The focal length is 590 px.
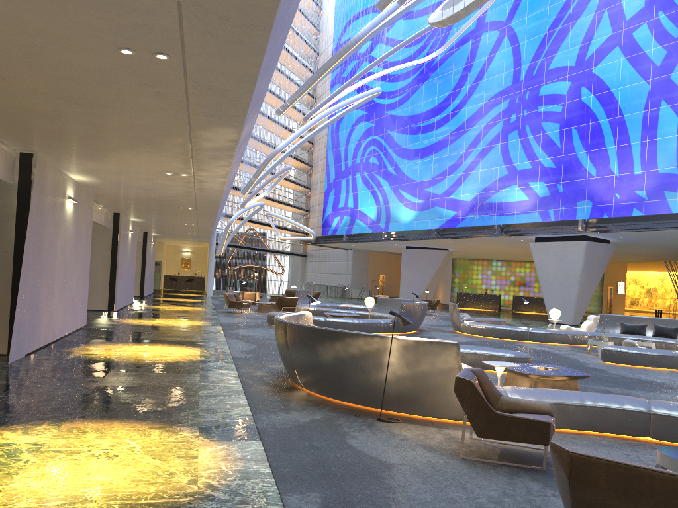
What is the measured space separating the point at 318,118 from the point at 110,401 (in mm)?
25798

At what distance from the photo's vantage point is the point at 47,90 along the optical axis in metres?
6.28

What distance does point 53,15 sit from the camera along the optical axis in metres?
4.34

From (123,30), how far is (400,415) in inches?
199

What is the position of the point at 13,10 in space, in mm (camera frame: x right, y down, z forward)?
(-2382, -1928, 4296)

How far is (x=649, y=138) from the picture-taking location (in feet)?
79.8

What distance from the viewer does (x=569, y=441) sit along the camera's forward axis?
6375 millimetres

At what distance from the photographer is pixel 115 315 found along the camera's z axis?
18.7 m

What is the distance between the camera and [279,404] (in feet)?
24.1

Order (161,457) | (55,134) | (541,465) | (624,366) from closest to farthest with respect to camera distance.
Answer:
(161,457) < (541,465) < (55,134) < (624,366)

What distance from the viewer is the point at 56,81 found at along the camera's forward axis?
5912mm

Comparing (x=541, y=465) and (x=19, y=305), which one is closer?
(x=541, y=465)

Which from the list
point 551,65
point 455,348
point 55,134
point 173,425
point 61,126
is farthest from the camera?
point 551,65

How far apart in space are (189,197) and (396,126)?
2747 centimetres

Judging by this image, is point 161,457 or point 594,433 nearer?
point 161,457

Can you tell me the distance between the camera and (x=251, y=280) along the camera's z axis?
45.1 m

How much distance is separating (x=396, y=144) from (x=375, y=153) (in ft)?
8.39

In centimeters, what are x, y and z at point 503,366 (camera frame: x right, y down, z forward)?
(216, 121, 771)

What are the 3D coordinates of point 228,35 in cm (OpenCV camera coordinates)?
(-85, -184, 452)

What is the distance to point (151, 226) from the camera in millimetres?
26702

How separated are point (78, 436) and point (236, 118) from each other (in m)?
3.88

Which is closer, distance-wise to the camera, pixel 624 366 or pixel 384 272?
pixel 624 366

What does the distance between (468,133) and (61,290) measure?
26.6m
